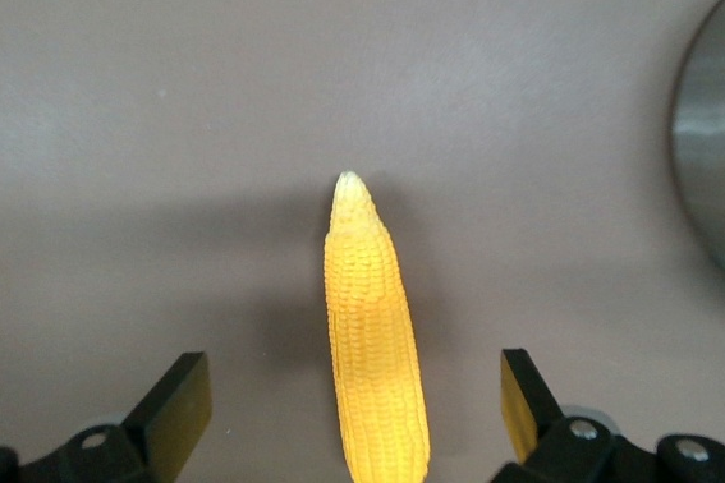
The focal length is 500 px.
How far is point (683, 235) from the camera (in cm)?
29.6
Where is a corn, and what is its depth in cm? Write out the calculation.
Pixel: (376, 355)
Edge pixels: (328, 335), (411, 323)
Span in pixels = √((411 - 328)² + (335 - 323)²) = 84 px
True span ≈ 4.6 cm
Distance from the camera = focal length × true span / span in pixels = 500 × 4.6 / 84 = 27.4 cm
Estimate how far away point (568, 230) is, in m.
0.298
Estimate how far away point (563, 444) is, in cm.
10.0
